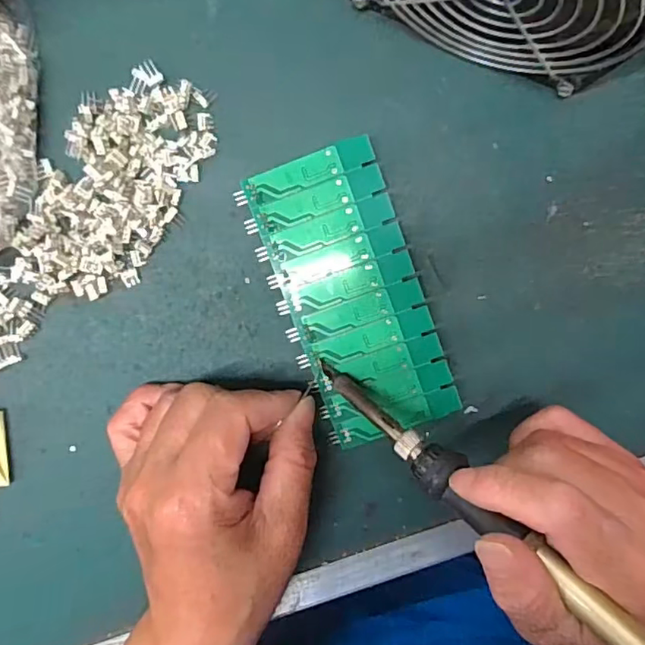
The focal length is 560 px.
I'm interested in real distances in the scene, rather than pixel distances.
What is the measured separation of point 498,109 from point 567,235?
7.1 cm

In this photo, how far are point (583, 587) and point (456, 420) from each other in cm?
10.1

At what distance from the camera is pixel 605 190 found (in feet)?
0.917

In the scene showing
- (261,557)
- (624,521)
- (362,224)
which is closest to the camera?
(624,521)

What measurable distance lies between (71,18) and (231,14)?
0.072 m

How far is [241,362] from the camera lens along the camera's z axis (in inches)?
11.07

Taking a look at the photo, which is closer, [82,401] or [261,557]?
[261,557]

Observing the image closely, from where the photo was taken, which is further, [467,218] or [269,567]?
[467,218]

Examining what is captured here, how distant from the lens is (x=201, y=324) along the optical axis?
27.8 centimetres

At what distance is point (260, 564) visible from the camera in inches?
8.83

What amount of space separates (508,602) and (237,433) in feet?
0.387

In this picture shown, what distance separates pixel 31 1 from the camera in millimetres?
264

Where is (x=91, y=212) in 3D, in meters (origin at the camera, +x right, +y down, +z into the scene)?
(-0.107, -0.050, 0.268)

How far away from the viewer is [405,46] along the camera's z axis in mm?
272

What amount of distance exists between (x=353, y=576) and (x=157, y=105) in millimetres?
251

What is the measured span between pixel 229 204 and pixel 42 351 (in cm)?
11.5

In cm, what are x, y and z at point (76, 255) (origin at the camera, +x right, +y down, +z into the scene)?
(-11.4, -3.0, 26.8)

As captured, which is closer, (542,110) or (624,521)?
(624,521)

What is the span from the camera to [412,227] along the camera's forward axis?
10.96 inches

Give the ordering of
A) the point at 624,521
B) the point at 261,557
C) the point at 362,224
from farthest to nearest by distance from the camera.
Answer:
the point at 362,224 → the point at 261,557 → the point at 624,521

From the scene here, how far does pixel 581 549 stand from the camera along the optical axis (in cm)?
18.8

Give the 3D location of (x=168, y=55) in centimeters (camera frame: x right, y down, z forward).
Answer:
(-7.0, -12.2, 26.7)

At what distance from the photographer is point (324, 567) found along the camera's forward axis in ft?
0.948
